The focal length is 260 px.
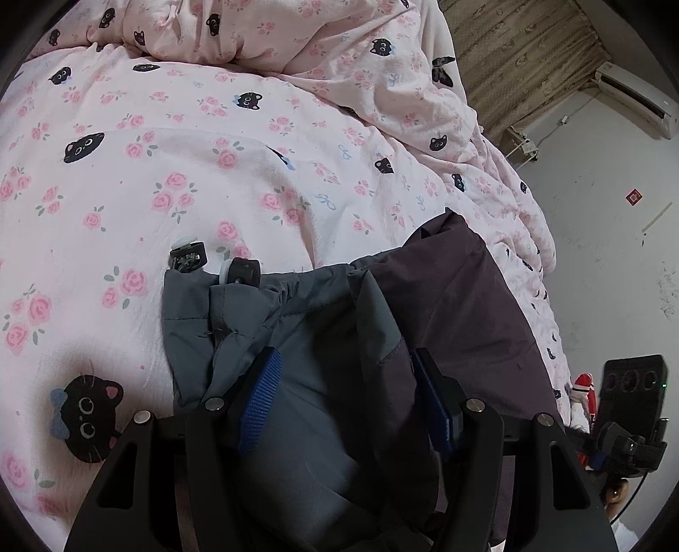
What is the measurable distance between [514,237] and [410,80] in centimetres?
34.7

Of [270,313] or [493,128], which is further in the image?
[493,128]

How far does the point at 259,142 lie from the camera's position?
0.15 m

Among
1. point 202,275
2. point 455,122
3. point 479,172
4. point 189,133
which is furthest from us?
point 479,172

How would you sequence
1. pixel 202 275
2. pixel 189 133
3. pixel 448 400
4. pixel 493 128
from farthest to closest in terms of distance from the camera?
pixel 493 128
pixel 189 133
pixel 202 275
pixel 448 400

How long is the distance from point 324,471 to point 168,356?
80mm

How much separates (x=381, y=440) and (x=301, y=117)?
0.28 metres

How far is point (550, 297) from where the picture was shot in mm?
1213

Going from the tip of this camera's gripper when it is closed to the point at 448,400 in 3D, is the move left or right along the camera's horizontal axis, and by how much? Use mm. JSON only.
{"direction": "right", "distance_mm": 36}

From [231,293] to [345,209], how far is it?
119 millimetres

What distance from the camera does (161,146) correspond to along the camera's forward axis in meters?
0.11

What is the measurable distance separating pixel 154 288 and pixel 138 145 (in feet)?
0.33

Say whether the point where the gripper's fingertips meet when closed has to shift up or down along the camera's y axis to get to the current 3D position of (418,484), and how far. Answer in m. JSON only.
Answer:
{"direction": "down", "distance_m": 0.043}

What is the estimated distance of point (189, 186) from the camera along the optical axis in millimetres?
114

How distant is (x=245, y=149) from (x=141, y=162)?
67 millimetres

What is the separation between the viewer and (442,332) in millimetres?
132

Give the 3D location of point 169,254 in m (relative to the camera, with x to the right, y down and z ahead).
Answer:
(-0.073, -0.014, 0.093)

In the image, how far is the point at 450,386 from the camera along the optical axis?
0.270 feet

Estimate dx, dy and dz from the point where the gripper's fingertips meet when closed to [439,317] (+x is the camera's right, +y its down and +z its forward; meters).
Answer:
(0.054, -0.018, 0.003)

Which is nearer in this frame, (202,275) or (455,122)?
(202,275)

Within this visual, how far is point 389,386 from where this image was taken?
9.5cm

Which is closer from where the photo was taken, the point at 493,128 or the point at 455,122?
the point at 455,122

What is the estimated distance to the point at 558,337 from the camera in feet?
1.79

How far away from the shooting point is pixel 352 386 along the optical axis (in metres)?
0.12

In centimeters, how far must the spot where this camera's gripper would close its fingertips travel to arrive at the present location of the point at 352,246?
7.2

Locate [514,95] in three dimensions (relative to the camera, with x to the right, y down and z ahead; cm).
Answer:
(136.5, -150.1, 127.3)

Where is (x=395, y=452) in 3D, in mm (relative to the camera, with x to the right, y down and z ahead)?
(22, 65, 86)
